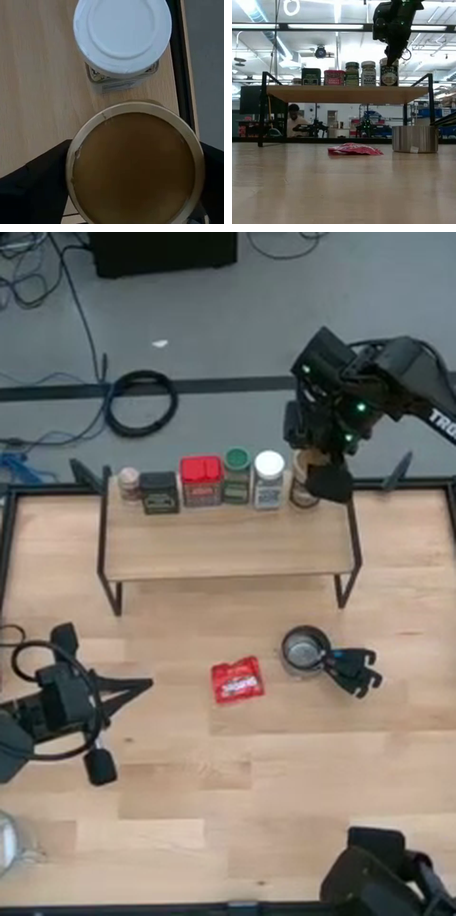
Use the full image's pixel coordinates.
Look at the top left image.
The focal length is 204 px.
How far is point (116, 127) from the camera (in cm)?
8.3
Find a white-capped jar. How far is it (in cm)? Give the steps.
Pixel: (122, 34)
Edge pixels: (77, 45), (167, 45)
Span in the image = 167 - 77 = 90 px
Real span ≈ 4.0 cm
Distance = focal length * real span / span in the image = 204 * 4.0 / 90 = 9.1 cm
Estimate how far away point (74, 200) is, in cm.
8.3
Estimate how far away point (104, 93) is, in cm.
19.5
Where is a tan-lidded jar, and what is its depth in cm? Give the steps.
Pixel: (135, 165)
Edge pixels: (66, 162), (204, 162)
Span in the image = 204 - 66 = 138 px
Real span ≈ 5.9 cm
Distance = focal length * real span / span in the image = 204 * 5.9 / 138 = 8.7 cm
